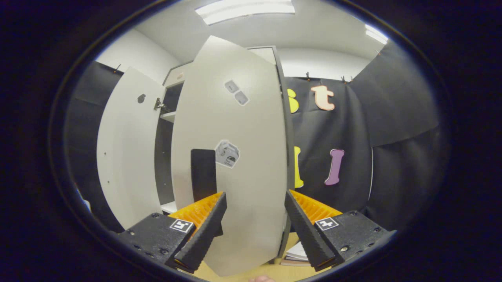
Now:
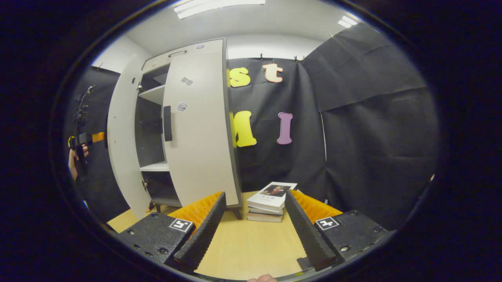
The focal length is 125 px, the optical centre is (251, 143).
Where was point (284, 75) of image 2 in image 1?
[335, 100]
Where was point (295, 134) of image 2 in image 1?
[344, 174]
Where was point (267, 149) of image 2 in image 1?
[314, 192]
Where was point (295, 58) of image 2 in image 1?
[342, 78]
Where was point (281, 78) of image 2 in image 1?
[332, 105]
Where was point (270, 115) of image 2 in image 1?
[321, 152]
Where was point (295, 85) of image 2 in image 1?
[347, 114]
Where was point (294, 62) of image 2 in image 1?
[342, 83]
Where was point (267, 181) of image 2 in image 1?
hidden
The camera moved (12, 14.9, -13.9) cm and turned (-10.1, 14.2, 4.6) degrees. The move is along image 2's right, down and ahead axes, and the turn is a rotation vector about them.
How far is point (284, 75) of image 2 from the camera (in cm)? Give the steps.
Same point in image 1: (335, 100)
Lens distortion: too large to triangulate
Estimated depth ≈ 97.6 cm
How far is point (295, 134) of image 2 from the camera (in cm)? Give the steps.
Same point in image 1: (344, 174)
Lens distortion: too large to triangulate
Estimated depth ≈ 100.3 cm
